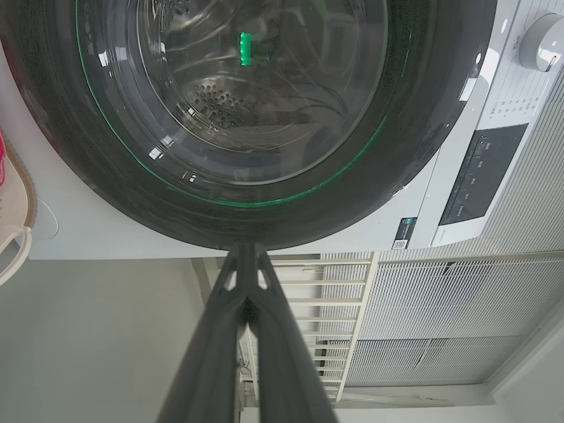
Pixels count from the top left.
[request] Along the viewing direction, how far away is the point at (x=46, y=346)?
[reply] About 522 millimeters
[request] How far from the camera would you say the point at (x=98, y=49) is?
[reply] About 266 millimeters
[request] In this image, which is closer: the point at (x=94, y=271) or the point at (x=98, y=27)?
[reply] The point at (x=98, y=27)
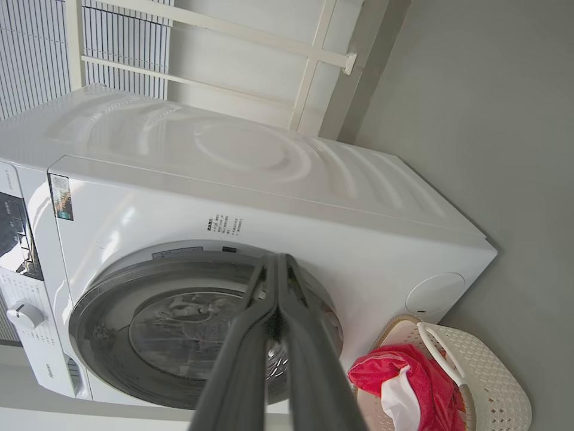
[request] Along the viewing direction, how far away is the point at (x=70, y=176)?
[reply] About 352 millimeters
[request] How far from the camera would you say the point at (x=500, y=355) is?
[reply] About 471 millimeters
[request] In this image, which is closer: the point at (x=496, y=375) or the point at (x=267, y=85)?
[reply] The point at (x=496, y=375)
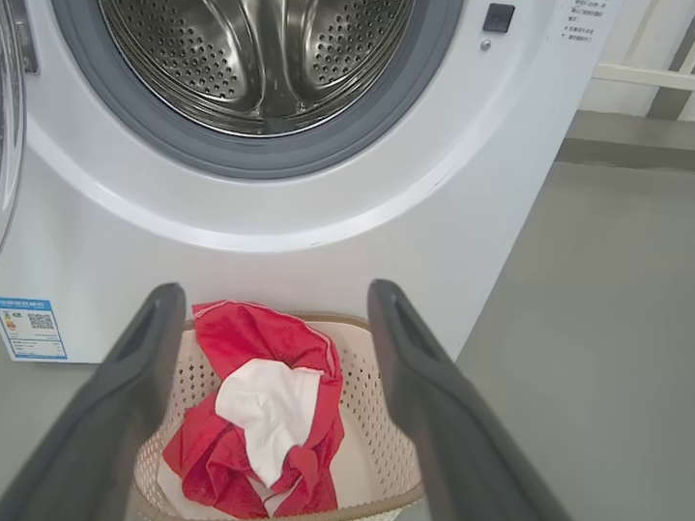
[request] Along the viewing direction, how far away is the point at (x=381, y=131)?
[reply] About 436 millimeters
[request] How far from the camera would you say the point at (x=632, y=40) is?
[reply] About 1365 millimeters
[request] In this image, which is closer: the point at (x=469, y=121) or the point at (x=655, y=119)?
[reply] The point at (x=469, y=121)
